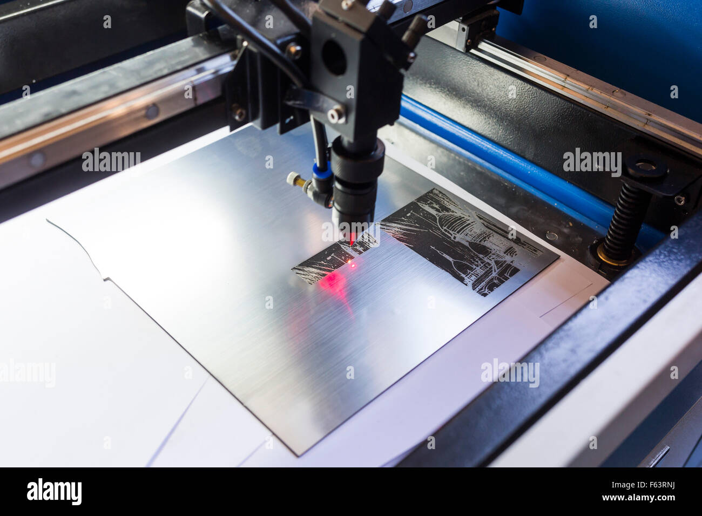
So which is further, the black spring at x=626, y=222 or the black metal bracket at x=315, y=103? The black spring
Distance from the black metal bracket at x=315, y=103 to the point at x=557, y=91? 24.0 cm
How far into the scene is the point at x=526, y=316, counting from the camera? 68.5 cm
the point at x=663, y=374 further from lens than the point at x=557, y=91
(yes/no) No
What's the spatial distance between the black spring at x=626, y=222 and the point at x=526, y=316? 9.1 cm
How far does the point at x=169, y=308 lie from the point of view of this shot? 68.5 cm
